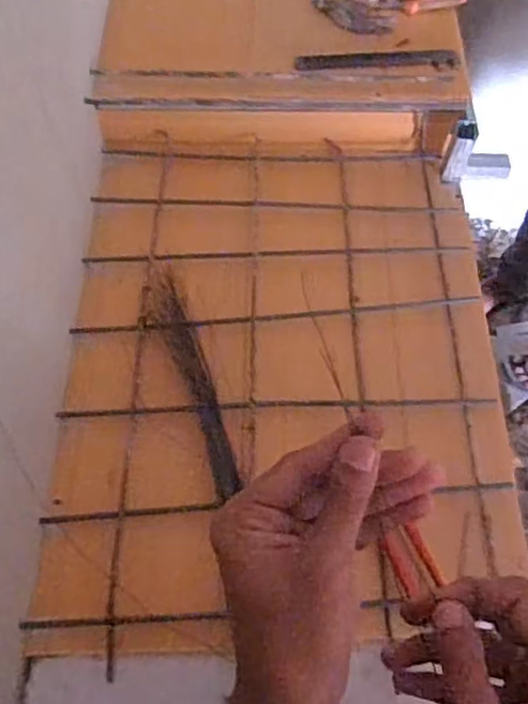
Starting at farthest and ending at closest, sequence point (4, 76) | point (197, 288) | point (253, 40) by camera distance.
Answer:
point (253, 40), point (197, 288), point (4, 76)

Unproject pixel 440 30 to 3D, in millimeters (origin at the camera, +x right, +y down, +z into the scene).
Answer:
(278, -507, 1012)

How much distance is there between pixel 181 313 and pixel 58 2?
0.425m

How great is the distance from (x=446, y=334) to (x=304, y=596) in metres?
0.603

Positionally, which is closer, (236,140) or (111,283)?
(111,283)

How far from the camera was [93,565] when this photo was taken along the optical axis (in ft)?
2.523

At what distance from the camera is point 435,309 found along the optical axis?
89.4 centimetres

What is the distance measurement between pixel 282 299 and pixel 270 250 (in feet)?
0.270

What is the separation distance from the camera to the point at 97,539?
2.543 ft

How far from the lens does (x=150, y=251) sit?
0.920m

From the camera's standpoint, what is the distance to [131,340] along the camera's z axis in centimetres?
87.4

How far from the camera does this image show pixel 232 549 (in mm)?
344

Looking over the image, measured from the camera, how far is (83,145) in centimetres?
94.8

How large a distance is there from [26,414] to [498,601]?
1.783 feet

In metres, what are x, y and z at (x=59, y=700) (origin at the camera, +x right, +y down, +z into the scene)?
(-0.200, 0.341, 0.735)

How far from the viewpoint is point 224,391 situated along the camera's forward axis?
0.838m

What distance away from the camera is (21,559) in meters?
0.743

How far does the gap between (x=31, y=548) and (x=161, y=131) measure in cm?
62.5

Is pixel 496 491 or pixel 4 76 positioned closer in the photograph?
pixel 4 76

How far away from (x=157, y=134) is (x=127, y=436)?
48.8cm

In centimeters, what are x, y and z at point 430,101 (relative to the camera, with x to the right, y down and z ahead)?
(24.7, -37.4, 96.8)

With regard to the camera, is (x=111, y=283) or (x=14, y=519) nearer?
(x=14, y=519)

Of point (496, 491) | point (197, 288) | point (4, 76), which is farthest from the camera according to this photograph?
point (197, 288)
